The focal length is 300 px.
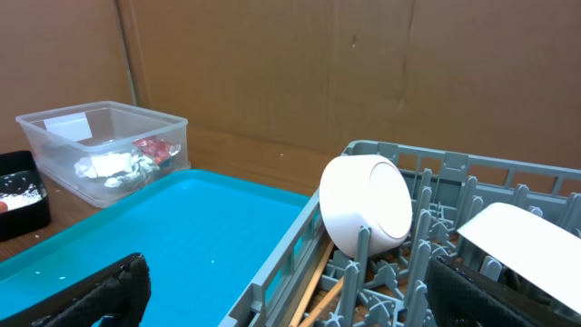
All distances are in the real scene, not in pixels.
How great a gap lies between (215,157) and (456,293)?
62.5 cm

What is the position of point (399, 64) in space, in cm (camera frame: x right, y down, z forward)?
(20.9, -18.3, 54.8)

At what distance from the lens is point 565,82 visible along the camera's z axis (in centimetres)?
44.5

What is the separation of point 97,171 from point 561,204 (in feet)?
2.14

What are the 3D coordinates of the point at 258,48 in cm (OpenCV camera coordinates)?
(-6.9, -26.5, 68.7)

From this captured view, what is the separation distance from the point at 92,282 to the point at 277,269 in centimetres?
16.6

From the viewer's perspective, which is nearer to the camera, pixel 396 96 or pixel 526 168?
pixel 526 168

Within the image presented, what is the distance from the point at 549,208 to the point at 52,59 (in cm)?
113.5

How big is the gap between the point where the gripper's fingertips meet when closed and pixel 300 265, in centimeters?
19.1

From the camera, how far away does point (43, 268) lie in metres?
0.35

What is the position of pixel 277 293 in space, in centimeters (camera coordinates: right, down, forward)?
(-0.8, 10.5, 23.3)

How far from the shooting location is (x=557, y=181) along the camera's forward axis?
378mm

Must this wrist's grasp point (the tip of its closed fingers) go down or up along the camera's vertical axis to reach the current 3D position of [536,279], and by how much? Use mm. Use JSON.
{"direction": "down", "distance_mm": 53}

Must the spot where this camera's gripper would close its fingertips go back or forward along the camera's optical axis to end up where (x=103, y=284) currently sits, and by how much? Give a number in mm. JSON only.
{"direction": "back", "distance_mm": 23}

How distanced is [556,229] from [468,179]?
0.598 feet

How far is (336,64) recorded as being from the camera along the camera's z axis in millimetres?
607

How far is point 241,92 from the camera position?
0.76 m

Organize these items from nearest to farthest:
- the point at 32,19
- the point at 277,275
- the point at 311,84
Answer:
the point at 277,275
the point at 311,84
the point at 32,19

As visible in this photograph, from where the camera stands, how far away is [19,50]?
0.74m

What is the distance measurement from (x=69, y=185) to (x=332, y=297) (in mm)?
501

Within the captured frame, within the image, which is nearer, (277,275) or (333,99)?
(277,275)

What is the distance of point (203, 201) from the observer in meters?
0.49

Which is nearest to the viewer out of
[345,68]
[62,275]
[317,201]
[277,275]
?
[277,275]

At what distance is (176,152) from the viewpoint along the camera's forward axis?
0.55 metres

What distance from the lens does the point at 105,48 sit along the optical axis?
0.92 metres

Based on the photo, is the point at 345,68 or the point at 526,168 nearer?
the point at 526,168

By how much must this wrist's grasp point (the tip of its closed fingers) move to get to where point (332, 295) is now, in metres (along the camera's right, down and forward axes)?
(0.042, 0.091, 0.182)
